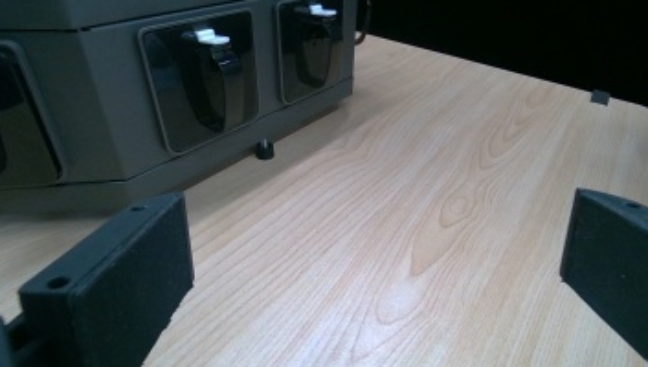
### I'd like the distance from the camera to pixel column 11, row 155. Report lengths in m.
It's roughly 0.232 metres from the lens.

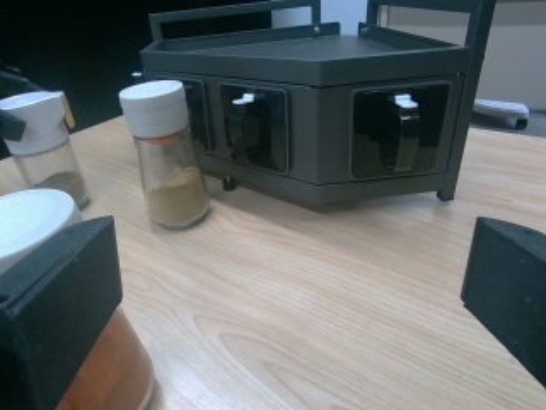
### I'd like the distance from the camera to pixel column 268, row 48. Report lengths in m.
It's roughly 0.530 metres from the lens.

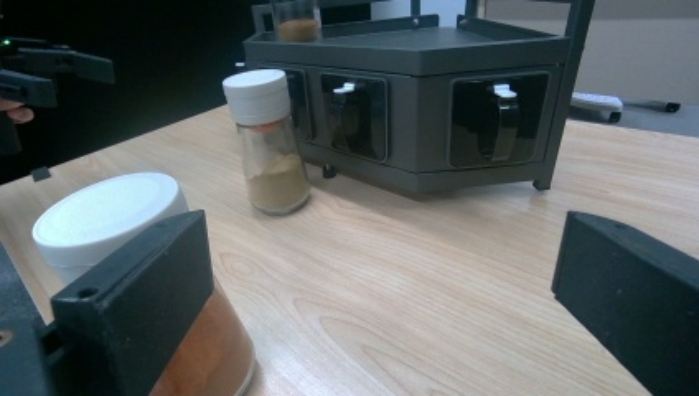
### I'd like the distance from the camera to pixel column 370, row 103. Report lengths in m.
It's roughly 0.347 metres from the lens.

